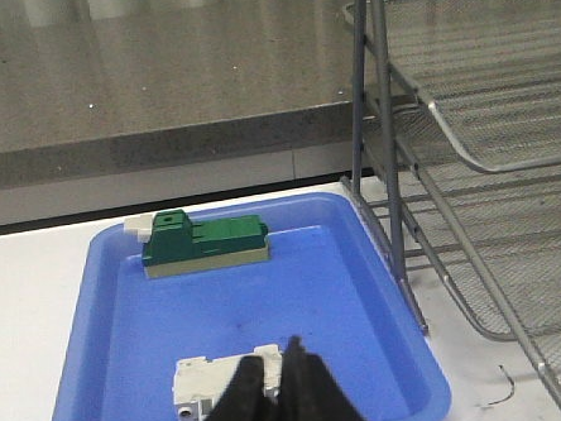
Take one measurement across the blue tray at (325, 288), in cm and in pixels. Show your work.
Real size ≈ 25.7 cm
Edge pixels: (64, 368), (403, 302)
Size in the image = sqrt((403 - 64)^2 + (368 - 302)^2) = 345 px
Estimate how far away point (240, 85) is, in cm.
76.4
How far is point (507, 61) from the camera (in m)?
0.537
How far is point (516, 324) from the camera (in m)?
0.340
